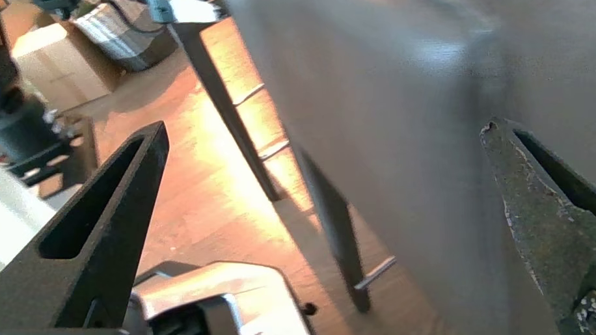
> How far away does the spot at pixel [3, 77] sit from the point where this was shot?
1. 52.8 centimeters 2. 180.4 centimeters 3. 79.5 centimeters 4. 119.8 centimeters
1.
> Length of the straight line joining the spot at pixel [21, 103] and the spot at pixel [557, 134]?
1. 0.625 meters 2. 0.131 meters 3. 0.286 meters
1.
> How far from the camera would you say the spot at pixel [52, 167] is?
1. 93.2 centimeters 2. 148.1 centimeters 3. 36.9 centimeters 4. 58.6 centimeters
4.
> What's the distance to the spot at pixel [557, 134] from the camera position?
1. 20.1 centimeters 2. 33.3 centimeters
2.
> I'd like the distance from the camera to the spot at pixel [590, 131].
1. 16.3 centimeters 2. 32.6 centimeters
2.
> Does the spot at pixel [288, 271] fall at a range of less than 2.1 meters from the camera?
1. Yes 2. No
1.
